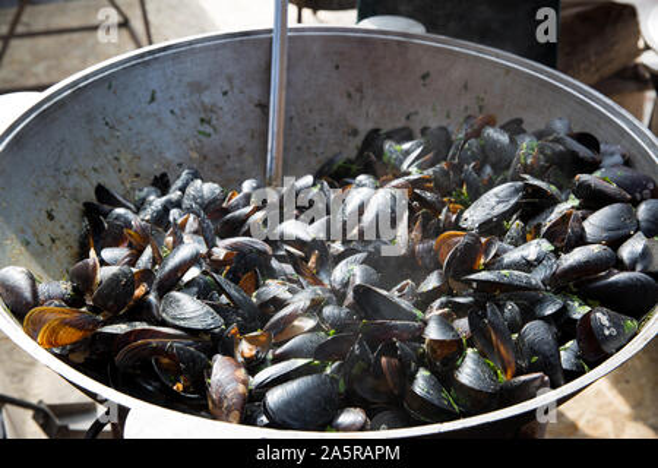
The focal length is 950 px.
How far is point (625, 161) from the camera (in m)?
0.87
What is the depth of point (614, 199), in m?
0.82
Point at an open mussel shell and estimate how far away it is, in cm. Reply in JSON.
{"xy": [170, 353], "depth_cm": 69.6}
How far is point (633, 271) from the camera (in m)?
0.76
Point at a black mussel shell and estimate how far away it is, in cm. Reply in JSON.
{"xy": [503, 281], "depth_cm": 72.3}
